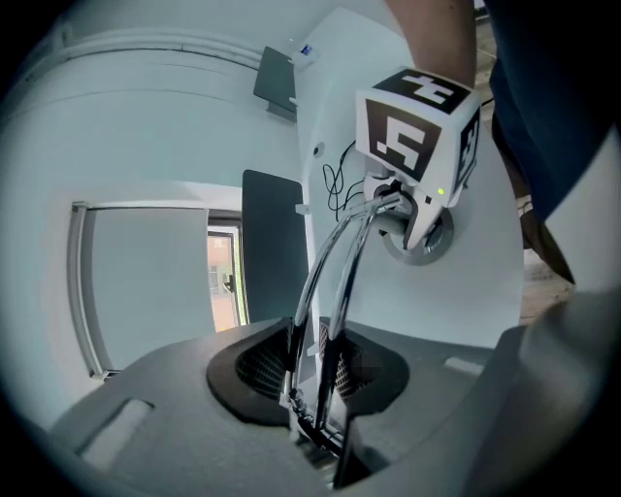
Input: For this image, determine the depth of the surface at (206, 250).
A. 22 in
B. 10 in
Output: A
Input: how far apart the surface at (337, 205) and the surface at (223, 222)
A. 46 in
B. 209 in
C. 22 in
D. 98 in
Output: C
Input: Estimate the extra distance from the camera to the surface at (229, 323) compared with the surface at (289, 126).
A. 9 in
B. 14 in
C. 6 in
Output: C
Input: Say the depth of the surface at (329, 211).
A. 20 in
B. 7 in
C. 12 in
Output: A
